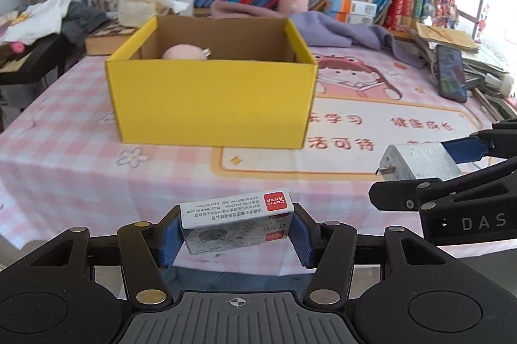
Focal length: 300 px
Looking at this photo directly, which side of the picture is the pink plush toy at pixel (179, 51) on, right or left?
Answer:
left
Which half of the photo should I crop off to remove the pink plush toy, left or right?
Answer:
left
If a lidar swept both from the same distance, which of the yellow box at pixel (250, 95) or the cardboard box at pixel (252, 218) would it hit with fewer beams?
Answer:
the cardboard box
